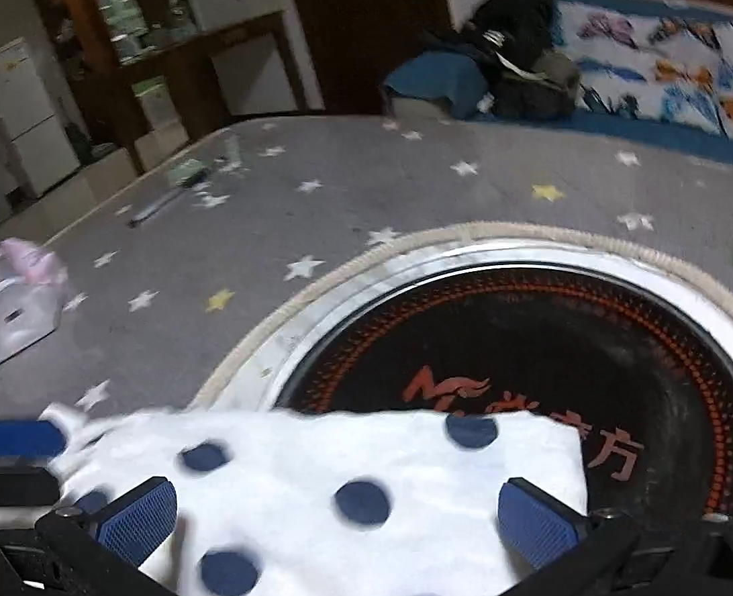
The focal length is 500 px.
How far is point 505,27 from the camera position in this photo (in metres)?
1.547

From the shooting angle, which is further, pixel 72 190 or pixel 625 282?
pixel 72 190

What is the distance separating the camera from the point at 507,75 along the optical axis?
135.6 centimetres

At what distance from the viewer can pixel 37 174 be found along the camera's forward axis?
138.40 inches

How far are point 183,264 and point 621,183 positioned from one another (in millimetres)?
354

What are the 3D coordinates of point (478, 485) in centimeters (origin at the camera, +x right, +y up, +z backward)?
(3.9, -6.2, -15.6)

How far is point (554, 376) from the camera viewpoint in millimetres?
223

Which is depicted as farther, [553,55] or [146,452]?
[553,55]

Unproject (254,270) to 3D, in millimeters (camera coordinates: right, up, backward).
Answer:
(-79, 21, -348)

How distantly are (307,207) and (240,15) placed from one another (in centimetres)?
272.4

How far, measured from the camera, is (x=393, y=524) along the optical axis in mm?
146

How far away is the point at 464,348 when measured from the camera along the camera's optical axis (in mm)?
251

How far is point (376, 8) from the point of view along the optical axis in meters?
2.226

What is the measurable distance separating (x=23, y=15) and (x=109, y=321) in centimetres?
489.1

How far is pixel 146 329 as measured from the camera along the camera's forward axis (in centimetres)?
32.0

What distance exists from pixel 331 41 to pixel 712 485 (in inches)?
107.78

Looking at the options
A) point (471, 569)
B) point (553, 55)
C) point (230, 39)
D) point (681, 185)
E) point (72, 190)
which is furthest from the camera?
point (72, 190)

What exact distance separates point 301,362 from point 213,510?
0.403ft

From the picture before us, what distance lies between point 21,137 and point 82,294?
4.162 meters

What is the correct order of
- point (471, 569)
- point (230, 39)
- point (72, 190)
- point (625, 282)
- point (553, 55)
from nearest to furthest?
point (471, 569) < point (625, 282) < point (553, 55) < point (230, 39) < point (72, 190)

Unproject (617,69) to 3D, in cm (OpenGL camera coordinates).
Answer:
(83.1, 77.7, -137.9)

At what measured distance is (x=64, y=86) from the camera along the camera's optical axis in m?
3.743

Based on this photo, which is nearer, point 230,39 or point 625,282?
point 625,282
